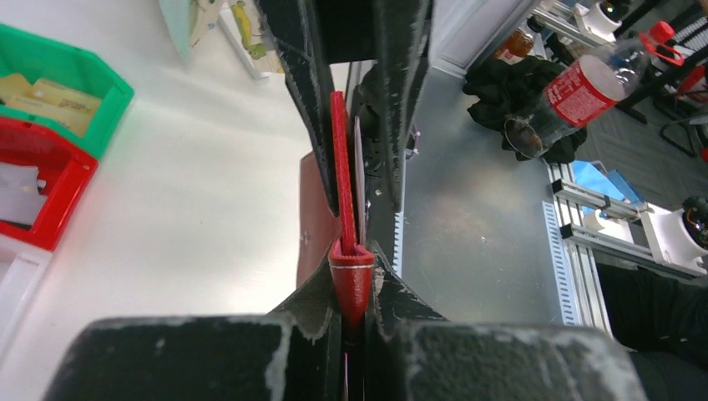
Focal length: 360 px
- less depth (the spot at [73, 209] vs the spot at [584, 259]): spot at [73, 209]
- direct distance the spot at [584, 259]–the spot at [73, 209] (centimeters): 88
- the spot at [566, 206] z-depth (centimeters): 81
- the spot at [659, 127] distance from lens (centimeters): 330
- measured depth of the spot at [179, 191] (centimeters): 49
